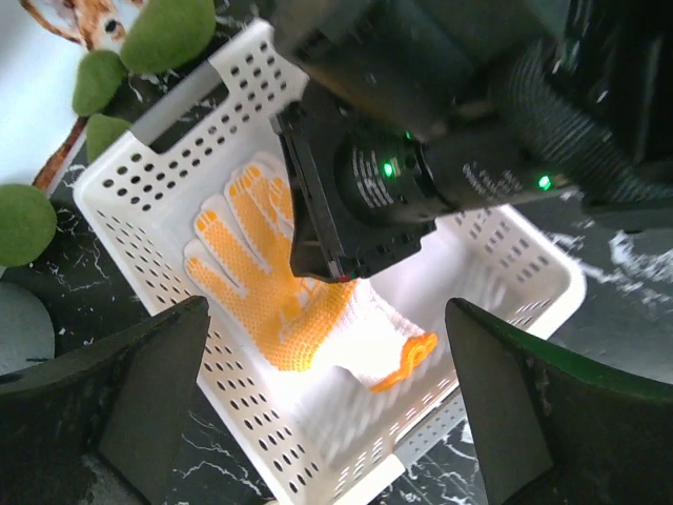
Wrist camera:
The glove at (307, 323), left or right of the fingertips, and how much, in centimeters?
1.5 centimeters left
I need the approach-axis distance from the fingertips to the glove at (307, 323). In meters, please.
~0.070 meters
